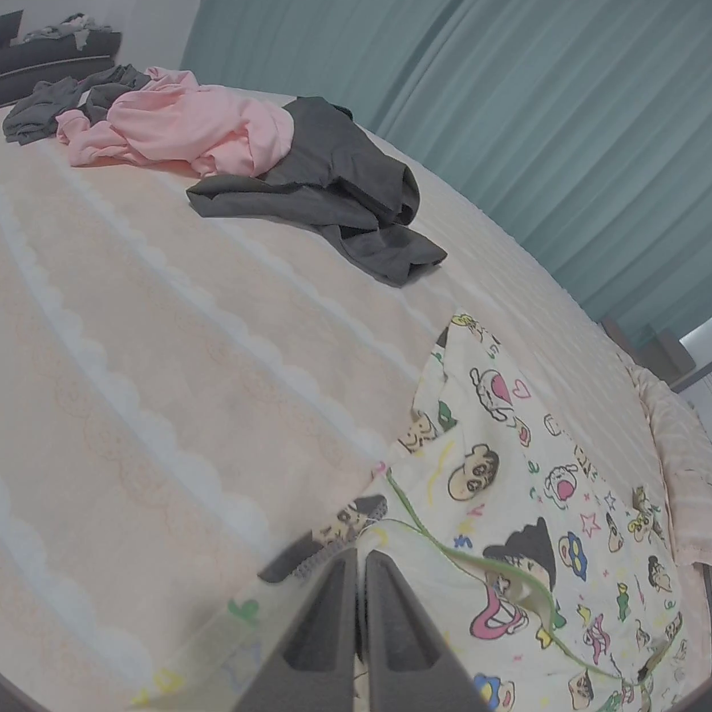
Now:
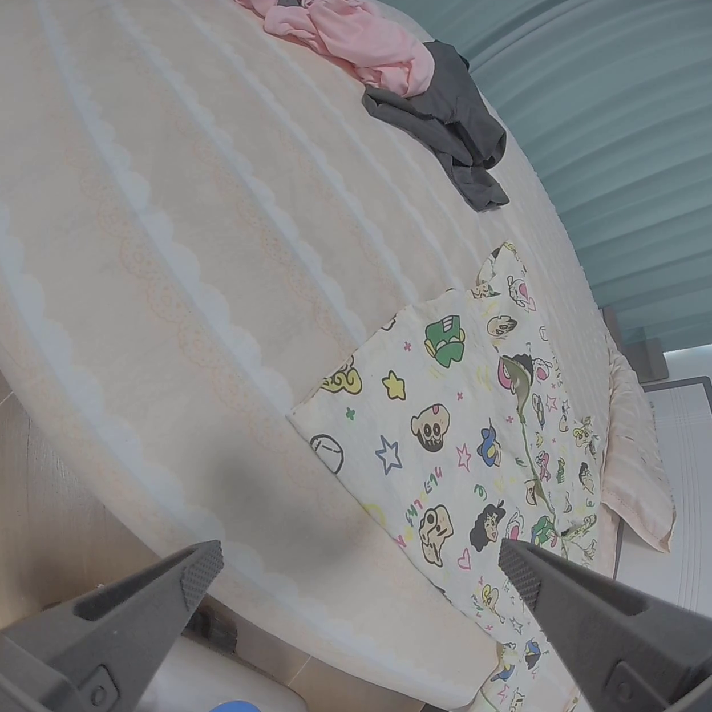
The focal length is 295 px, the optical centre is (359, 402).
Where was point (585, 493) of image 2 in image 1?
[661, 595]
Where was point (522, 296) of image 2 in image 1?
[499, 400]
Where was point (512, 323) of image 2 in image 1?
[491, 457]
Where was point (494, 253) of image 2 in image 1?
[441, 339]
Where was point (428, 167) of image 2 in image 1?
[301, 254]
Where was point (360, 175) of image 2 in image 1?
[145, 326]
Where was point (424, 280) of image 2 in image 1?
[282, 481]
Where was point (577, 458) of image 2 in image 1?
[641, 557]
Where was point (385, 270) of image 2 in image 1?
[178, 507]
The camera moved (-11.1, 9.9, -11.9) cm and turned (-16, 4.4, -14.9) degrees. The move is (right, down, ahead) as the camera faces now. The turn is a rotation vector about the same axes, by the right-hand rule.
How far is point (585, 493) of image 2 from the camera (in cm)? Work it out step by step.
Same point in image 1: (661, 595)
Lens distortion: too large to triangulate
Estimated depth ≈ 45.1 cm
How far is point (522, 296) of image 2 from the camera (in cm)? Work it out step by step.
Same point in image 1: (499, 400)
Lens distortion: too large to triangulate
Estimated depth ≈ 33.7 cm
